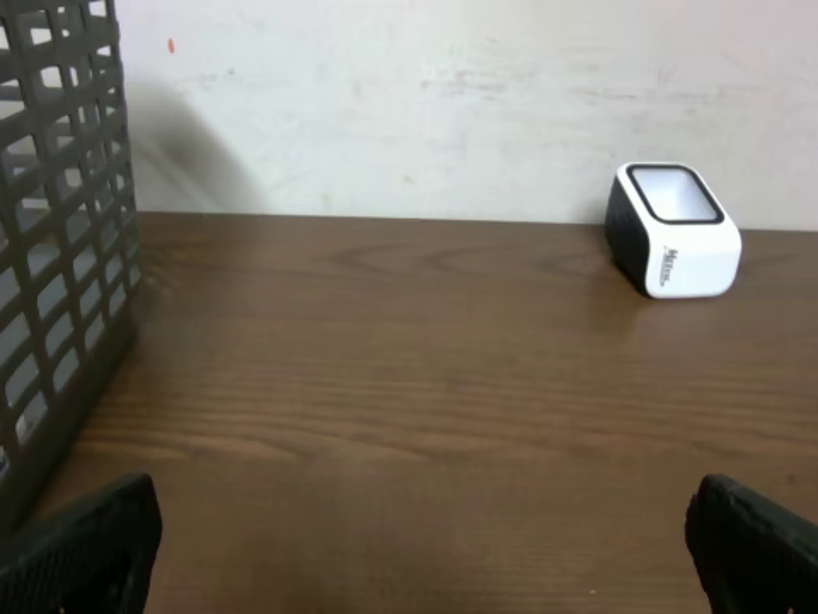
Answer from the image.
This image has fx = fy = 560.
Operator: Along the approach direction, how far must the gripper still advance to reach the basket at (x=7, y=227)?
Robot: 14 cm
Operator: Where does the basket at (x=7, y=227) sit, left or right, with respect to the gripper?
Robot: left
